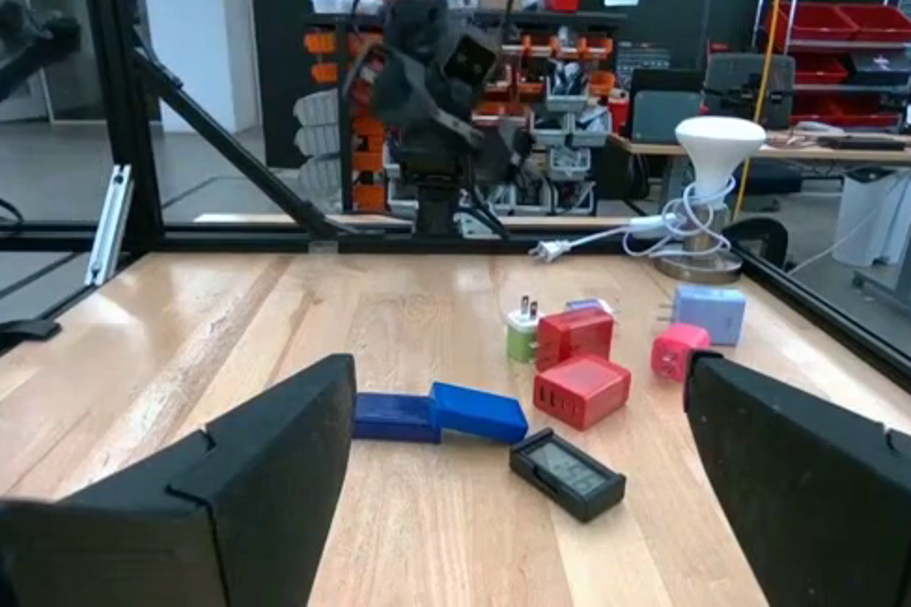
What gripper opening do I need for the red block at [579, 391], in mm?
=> 56 mm wide.
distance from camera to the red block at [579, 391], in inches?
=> Roughly 16.0 in.
